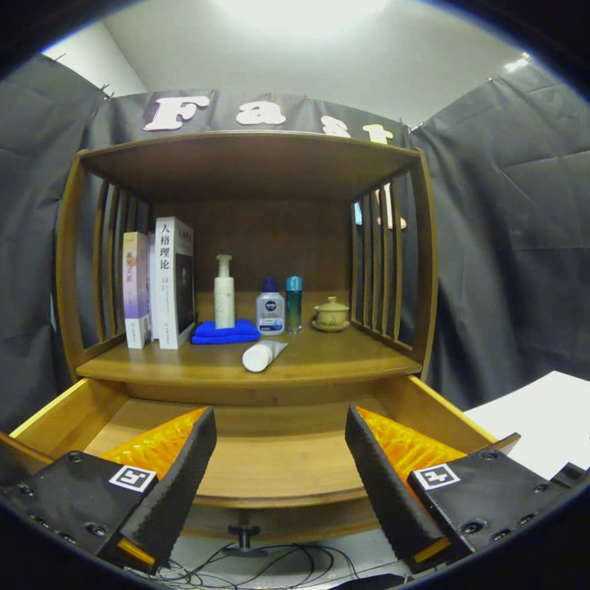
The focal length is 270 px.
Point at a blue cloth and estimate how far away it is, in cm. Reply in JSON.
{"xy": [243, 333], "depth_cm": 52.1}
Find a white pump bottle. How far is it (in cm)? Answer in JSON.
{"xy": [222, 283], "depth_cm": 55.6}
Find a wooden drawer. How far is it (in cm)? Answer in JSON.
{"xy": [280, 482], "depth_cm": 25.7}
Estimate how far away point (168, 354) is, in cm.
42.4
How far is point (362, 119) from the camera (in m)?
1.231
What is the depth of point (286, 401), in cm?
45.7
